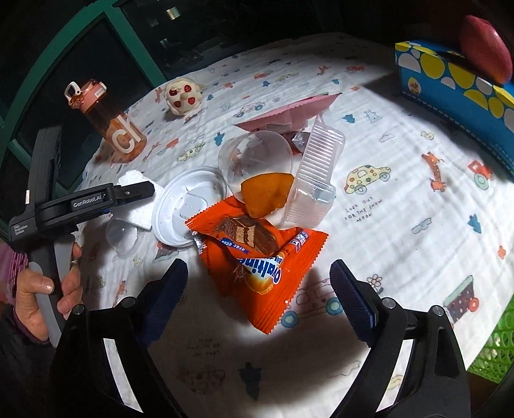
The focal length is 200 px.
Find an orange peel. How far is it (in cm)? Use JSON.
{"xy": [265, 193], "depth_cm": 15.9}
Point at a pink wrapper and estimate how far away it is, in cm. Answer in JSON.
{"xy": [289, 116], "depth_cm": 13.6}
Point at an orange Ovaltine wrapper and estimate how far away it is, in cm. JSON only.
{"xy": [257, 254], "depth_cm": 12.0}
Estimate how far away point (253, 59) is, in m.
0.46
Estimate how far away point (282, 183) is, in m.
0.16
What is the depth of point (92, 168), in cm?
49.9
